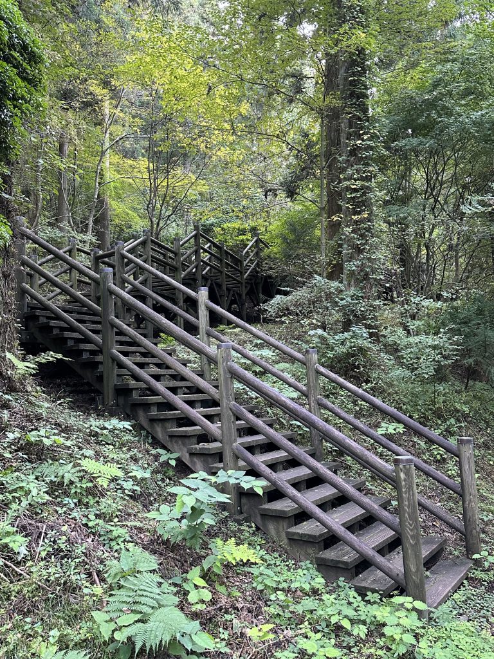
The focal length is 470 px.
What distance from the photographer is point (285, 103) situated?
10.2 metres

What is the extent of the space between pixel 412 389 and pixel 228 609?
17.2 ft

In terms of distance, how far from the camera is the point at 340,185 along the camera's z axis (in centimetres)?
880

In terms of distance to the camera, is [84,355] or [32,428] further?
[84,355]

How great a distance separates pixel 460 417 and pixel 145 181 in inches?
460

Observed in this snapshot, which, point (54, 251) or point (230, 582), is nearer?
point (230, 582)

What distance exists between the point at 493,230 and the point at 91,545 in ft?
26.3

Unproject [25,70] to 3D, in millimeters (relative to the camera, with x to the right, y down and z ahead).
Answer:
(-1938, -2264, 4109)

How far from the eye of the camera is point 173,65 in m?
11.0

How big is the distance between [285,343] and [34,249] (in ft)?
28.1

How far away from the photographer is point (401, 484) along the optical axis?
10.7 feet

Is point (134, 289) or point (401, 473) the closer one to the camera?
point (401, 473)

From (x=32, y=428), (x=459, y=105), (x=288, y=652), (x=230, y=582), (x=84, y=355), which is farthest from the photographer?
(x=459, y=105)

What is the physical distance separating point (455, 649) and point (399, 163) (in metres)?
8.91

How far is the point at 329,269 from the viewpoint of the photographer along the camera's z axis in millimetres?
9453

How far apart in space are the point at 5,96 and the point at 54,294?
4086 mm

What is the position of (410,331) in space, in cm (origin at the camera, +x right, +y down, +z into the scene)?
(313, 3, 903)

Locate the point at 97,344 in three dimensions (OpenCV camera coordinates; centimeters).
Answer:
(-181, 18, 568)

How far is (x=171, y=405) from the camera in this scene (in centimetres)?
532

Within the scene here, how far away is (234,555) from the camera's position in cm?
322

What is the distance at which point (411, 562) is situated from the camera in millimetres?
3230

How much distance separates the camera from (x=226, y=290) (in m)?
13.5

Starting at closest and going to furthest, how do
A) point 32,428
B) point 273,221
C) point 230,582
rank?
1. point 230,582
2. point 32,428
3. point 273,221
